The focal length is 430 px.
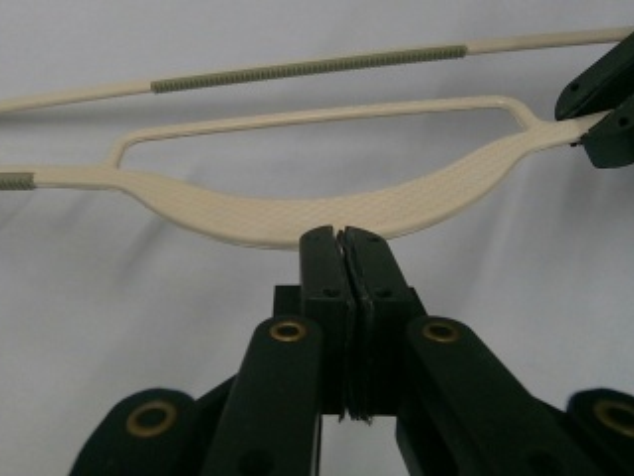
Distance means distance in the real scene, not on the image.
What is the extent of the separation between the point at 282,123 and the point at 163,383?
0.131 m

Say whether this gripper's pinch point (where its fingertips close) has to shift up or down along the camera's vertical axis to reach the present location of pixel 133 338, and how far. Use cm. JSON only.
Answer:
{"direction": "down", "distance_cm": 3.2}

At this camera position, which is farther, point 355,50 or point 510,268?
point 355,50

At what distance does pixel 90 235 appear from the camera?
0.185 m

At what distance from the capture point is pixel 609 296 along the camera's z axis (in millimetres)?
188

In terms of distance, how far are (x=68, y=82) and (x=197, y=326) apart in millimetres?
159

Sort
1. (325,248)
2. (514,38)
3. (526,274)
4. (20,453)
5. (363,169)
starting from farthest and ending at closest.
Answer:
(514,38) → (363,169) → (526,274) → (20,453) → (325,248)

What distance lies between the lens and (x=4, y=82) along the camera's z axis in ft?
0.735

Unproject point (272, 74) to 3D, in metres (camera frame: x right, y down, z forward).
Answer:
(-0.024, -0.088, 0.230)

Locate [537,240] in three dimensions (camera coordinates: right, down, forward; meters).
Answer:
(0.099, 0.001, 0.198)

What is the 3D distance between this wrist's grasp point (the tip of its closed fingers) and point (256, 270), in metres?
0.075

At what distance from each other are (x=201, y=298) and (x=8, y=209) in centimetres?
10.2

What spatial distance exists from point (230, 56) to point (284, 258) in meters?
0.131

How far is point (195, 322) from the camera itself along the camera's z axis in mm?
171

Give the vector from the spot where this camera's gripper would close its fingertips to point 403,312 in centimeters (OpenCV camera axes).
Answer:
(1.2, 0.6, -3.5)

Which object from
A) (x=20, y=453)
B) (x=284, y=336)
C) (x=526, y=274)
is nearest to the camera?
(x=284, y=336)

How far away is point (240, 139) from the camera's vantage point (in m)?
0.216

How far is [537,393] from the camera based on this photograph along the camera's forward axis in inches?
6.58

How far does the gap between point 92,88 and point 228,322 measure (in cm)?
14.7

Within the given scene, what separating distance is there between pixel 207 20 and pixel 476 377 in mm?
261

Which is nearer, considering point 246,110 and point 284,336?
point 284,336

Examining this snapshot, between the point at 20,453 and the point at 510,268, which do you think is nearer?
the point at 20,453

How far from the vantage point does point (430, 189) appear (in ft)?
0.399

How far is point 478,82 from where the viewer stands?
0.798 ft

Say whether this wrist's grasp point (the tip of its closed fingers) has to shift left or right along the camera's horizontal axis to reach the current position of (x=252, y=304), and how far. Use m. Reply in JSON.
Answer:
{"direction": "left", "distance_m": 0.030}

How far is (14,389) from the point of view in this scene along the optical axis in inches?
6.08

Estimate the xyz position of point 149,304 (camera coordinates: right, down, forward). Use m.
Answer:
(-0.069, 0.027, 0.173)
